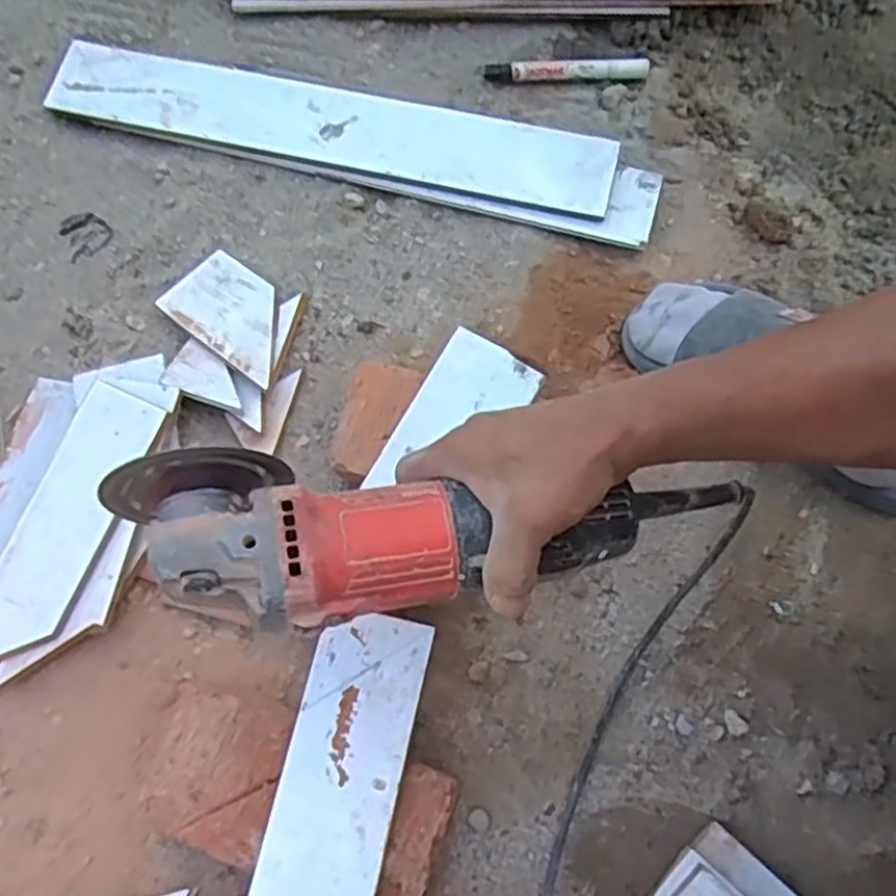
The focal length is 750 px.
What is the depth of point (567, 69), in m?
0.667
